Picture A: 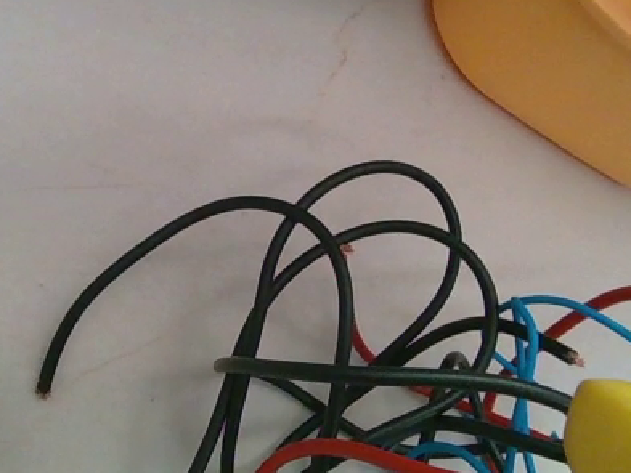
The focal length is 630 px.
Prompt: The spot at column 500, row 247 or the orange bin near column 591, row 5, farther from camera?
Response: Looks like the spot at column 500, row 247.

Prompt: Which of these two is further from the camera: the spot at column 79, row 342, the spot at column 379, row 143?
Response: The spot at column 379, row 143 is further away.

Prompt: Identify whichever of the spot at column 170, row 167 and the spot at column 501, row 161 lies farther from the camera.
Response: The more distant is the spot at column 501, row 161.

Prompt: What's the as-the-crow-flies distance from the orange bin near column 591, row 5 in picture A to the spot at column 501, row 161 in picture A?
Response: Best guess: 0.070 m.

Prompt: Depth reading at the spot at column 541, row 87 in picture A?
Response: Approximately 0.224 m.

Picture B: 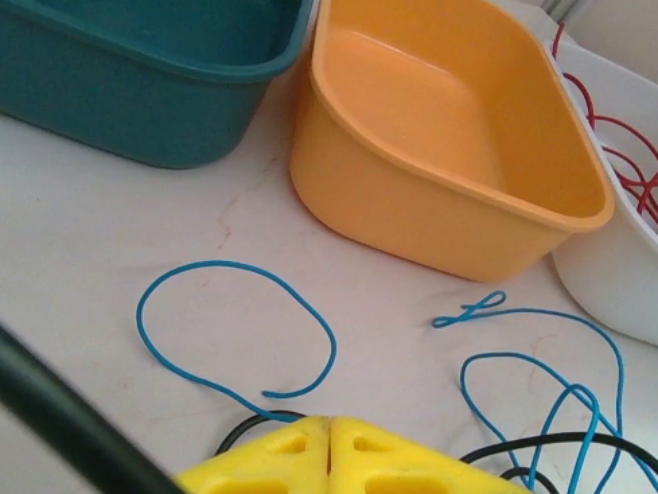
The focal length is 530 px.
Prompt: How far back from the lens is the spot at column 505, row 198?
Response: That's 0.220 m.

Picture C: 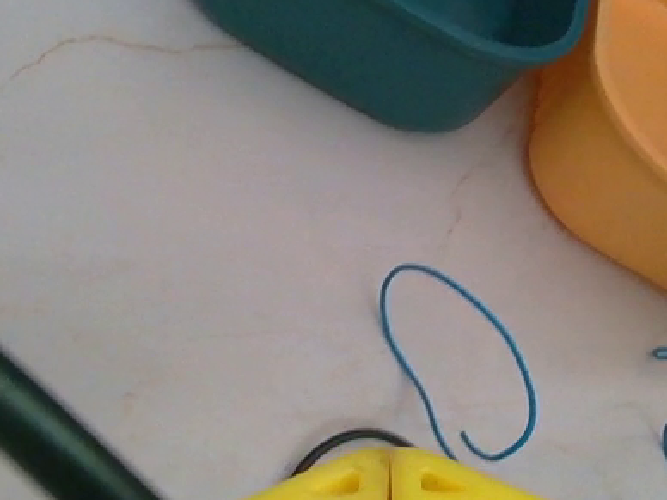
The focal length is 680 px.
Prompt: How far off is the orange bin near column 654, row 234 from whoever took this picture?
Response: I'd estimate 0.259 m.

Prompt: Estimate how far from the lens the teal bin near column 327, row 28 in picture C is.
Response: Depth: 0.238 m.

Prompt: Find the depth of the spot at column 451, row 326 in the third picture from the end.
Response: Roughly 0.180 m from the viewpoint.

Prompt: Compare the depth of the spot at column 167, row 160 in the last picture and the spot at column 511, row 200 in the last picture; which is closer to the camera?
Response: The spot at column 167, row 160 in the last picture is closer to the camera.

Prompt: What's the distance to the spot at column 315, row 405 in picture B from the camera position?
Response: It's roughly 0.198 m from the lens.

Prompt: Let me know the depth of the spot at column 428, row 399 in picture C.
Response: 0.228 m.

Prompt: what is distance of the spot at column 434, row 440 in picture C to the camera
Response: Somewhere near 0.221 m.

